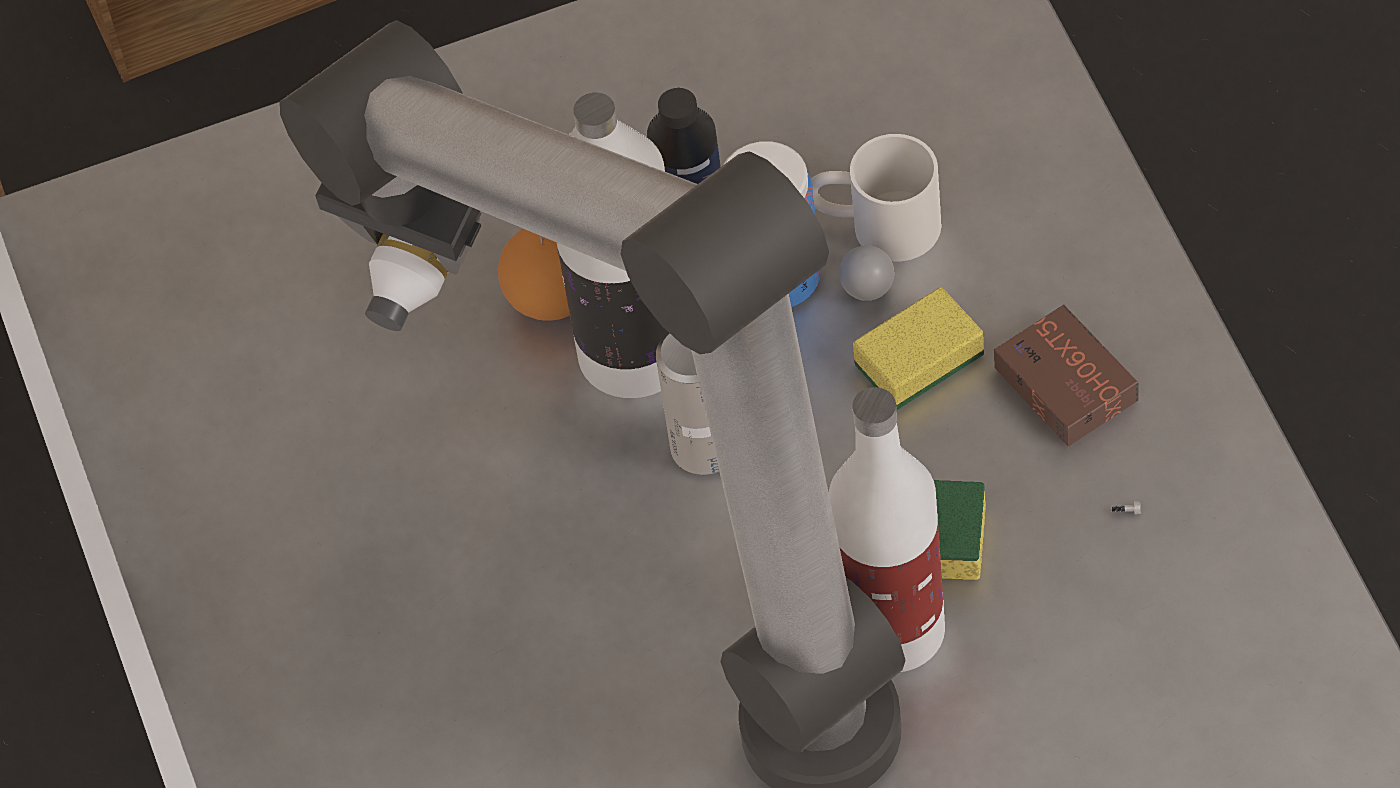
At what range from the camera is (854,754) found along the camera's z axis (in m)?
3.250

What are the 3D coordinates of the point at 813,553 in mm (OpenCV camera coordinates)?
(77, 108, 3063)

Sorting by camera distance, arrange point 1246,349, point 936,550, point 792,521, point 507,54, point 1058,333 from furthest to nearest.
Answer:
point 1246,349 → point 507,54 → point 1058,333 → point 936,550 → point 792,521

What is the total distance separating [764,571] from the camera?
3.074m

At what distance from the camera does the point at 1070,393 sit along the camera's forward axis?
341.6 centimetres

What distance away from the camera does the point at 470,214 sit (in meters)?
3.255

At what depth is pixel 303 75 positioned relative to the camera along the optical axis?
4468 mm

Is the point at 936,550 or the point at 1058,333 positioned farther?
the point at 1058,333

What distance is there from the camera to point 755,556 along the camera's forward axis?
3063mm

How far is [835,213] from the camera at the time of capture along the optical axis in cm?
353.3

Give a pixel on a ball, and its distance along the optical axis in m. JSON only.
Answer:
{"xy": [866, 273], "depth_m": 3.477}

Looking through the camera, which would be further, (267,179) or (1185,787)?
(267,179)

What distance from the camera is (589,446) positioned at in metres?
3.456

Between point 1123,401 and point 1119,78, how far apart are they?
1014mm

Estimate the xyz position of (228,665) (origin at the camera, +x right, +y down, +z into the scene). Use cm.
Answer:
(-35.3, 20.3, 337.4)

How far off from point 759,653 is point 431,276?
1.317 ft

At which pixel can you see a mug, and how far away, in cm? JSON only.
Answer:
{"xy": [889, 195], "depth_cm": 355.9}

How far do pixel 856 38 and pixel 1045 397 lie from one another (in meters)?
0.399

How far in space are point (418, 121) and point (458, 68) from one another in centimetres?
63.6
